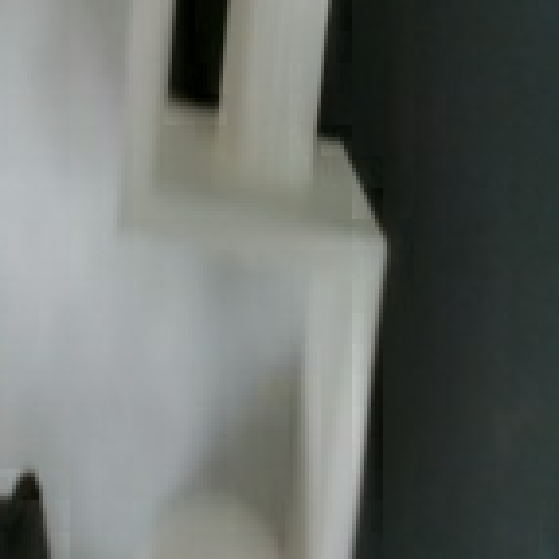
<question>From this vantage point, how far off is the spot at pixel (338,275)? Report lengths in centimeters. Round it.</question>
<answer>8 cm.</answer>
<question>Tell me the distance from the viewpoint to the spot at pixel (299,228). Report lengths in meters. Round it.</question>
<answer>0.08 m.</answer>
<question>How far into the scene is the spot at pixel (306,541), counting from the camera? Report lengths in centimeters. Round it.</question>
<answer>10 cm.</answer>
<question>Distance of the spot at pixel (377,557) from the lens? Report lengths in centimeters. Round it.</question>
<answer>12 cm.</answer>
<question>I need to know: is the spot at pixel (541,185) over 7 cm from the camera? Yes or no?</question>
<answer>Yes.</answer>
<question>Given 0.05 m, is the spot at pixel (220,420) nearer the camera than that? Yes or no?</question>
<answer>No.</answer>
